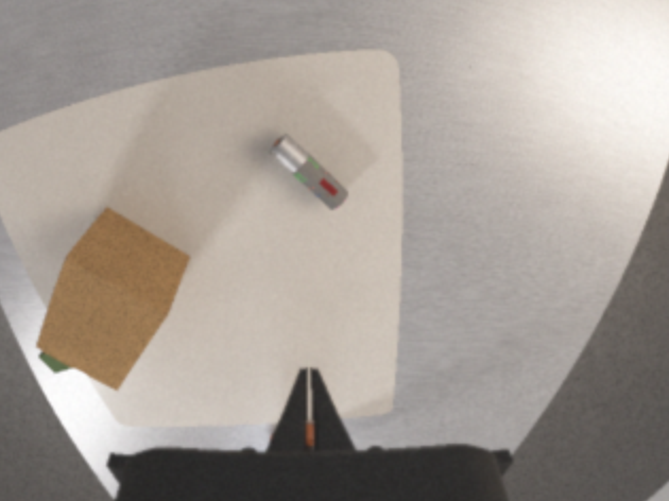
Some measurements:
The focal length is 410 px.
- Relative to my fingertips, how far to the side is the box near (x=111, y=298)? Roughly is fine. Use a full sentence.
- The sideways correction needed to align the end effector with the box near (x=111, y=298) is 15 cm left.
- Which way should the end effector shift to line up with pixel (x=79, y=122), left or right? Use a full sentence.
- For alignment with pixel (x=79, y=122), the direction of travel is left.
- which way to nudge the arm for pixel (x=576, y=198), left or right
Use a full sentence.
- To reach pixel (x=576, y=198), the hand has to go right.
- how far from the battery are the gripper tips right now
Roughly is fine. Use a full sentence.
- Right now, the battery is 20 cm from the gripper tips.
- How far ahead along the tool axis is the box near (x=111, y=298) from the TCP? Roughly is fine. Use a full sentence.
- To be level with the box near (x=111, y=298), the gripper must still advance 13 cm.
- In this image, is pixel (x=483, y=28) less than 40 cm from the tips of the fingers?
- yep
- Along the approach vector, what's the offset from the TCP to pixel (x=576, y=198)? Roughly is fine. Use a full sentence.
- Only counting the approach direction, pixel (x=576, y=198) is forward of the fingertip plane by 22 cm.
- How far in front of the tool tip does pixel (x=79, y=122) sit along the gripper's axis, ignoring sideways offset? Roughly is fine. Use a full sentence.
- Along where the gripper points, the separation between its tips and pixel (x=79, y=122) is 21 cm.
